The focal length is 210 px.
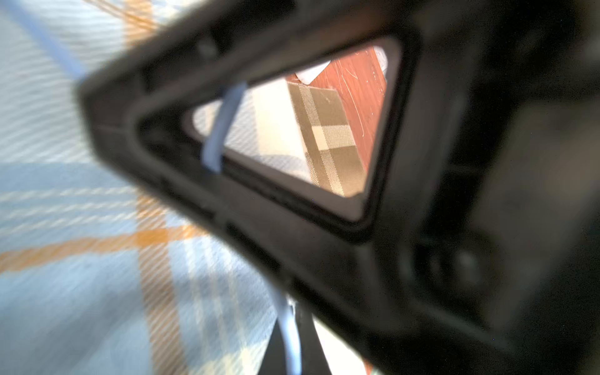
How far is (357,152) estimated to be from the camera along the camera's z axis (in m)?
0.346

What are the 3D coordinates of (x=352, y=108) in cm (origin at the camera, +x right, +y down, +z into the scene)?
(10.3, -14.2, 37.8)

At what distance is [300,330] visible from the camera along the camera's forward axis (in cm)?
7.6

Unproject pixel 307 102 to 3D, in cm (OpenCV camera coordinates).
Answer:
(1.7, -11.5, 28.6)

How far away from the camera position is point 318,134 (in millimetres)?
284

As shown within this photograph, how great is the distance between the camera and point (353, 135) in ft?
1.167

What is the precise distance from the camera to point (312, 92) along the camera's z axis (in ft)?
0.989

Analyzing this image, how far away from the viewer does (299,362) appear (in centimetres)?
6.5

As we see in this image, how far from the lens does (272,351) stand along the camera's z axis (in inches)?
2.60

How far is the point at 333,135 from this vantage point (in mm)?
309

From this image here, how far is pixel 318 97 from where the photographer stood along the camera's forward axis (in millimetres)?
307

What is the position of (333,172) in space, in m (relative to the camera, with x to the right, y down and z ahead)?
(0.052, -0.025, 0.284)
